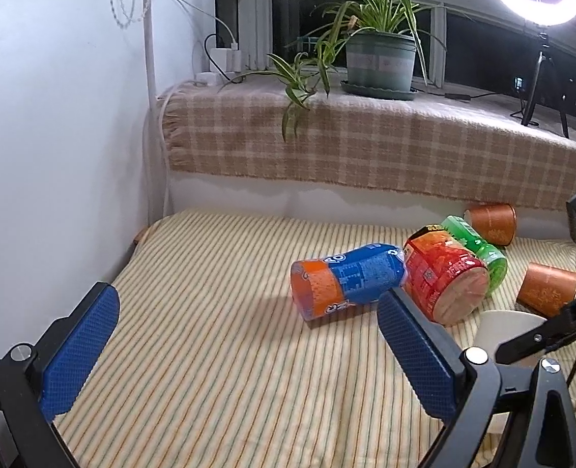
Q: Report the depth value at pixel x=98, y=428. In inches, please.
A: It's about 7.6 inches away.
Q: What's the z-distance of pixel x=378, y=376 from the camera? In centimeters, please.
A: The depth is 26.8 centimeters.
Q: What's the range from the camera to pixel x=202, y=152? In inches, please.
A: I'd say 19.2 inches.
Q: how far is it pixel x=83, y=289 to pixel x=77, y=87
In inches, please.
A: ~10.7 inches
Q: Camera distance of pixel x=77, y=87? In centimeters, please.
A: Its depth is about 28.8 centimeters.
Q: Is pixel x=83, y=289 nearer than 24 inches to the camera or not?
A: Yep
